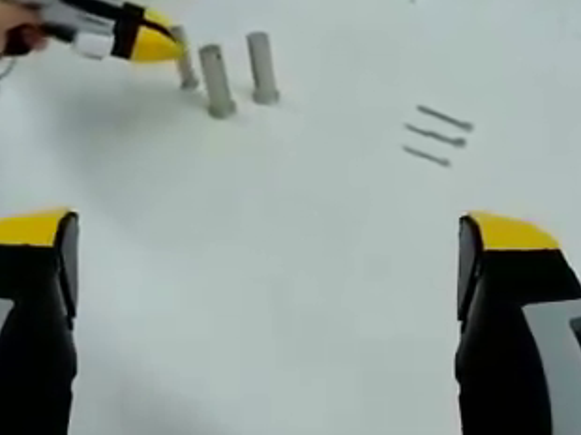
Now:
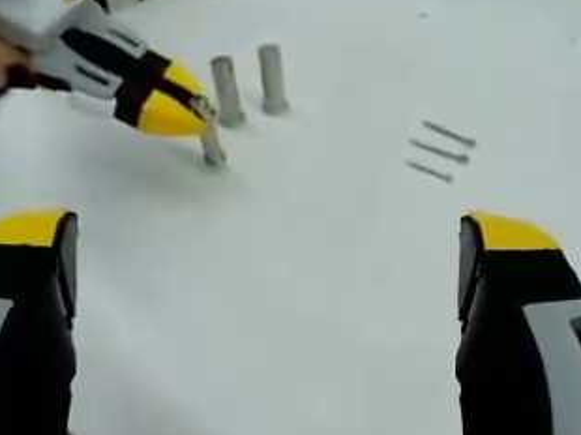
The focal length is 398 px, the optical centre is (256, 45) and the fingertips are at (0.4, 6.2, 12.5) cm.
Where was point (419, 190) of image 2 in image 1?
[414, 175]
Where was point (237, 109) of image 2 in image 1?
[227, 99]
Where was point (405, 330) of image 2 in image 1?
[402, 322]
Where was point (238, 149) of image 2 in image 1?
[229, 135]
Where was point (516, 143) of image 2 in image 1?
[508, 127]
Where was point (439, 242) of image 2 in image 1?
[437, 228]
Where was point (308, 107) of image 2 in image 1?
[298, 95]
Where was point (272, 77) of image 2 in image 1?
[262, 66]
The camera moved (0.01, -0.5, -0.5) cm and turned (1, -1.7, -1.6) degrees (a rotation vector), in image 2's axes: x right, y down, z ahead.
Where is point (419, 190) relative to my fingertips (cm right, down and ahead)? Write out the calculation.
Match in image 1: (414, 175)
Lens distortion: too large to triangulate
Estimated depth ≈ 25.9 cm
Right of the camera ≈ 11.9 cm
Down from the camera ≈ 10.5 cm
Offset = (right, down, depth) - fingertips = (11.9, 10.5, 25.9) - (0.4, 6.2, 12.5) = (11.5, 4.3, 13.4) cm
If I closed now, would that point be between the fingertips? no
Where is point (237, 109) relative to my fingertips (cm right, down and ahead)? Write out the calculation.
Match in image 1: (227, 99)
Lens distortion: small
Corrected for the turn = (227, 99) rotated by (-1, 1.7, 1.6) degrees = (237, 105)
Shift in y = 105 - 109 = -4 px, too small to triangulate
Estimated depth ≈ 35.6 cm
Right of the camera = (x - centre x) · depth / focal length = (237 - 256) · 35.6 / 398 = -1.7 cm
Down from the camera = (y - centre y) · depth / focal length = (109 - 45) · 35.6 / 398 = 5.7 cm
Offset = (right, down, depth) - fingertips = (-1.7, 5.7, 35.6) - (0.4, 6.2, 12.5) = (-2.1, -0.5, 23.1) cm
If I closed now, would that point be between the fingertips? no
